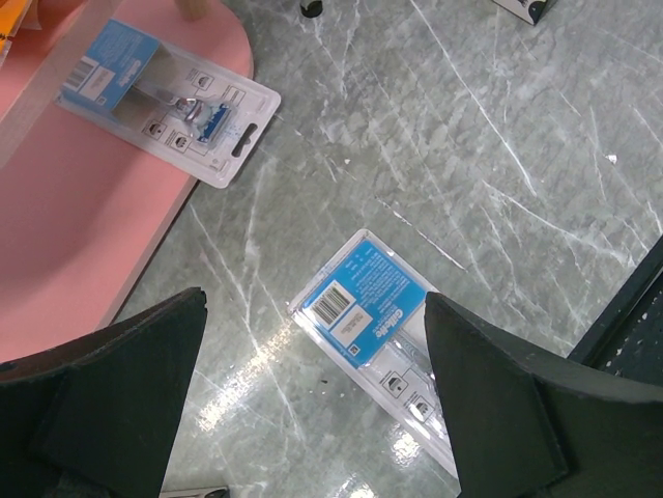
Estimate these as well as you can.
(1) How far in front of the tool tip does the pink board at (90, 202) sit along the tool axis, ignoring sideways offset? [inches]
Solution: 6.9 in
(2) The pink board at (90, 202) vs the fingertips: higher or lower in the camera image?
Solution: higher
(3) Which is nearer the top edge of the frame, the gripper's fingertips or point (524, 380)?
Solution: the gripper's fingertips
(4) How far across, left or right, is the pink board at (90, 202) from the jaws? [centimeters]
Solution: 20.8 cm to the left
